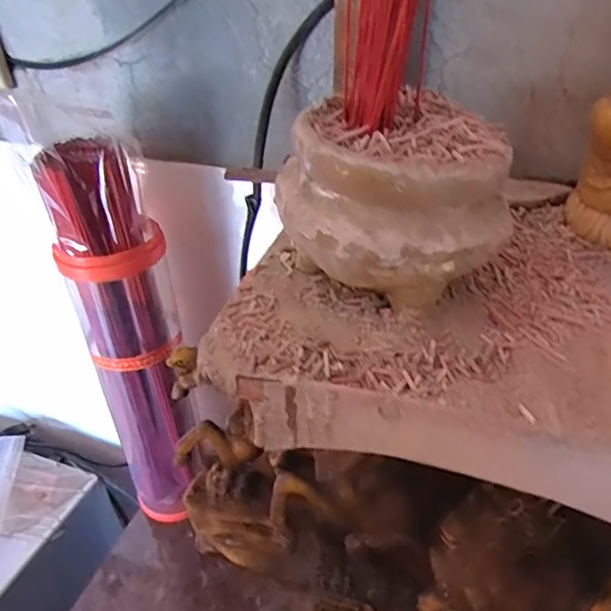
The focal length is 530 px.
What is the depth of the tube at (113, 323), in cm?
48.0
